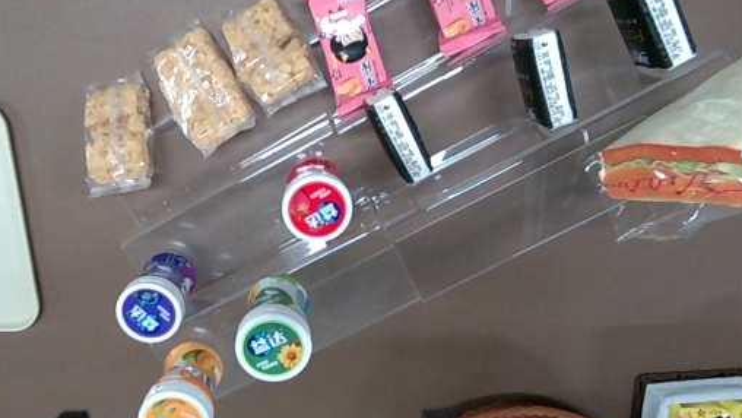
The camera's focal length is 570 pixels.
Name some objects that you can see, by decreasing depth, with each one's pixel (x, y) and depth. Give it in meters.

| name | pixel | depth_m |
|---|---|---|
| packaged rice cracker | [203, 94] | 0.544 |
| white plastic bottle | [151, 309] | 0.464 |
| black snack bar | [389, 116] | 0.442 |
| black snack bar | [539, 60] | 0.429 |
| white plastic bottle | [273, 341] | 0.405 |

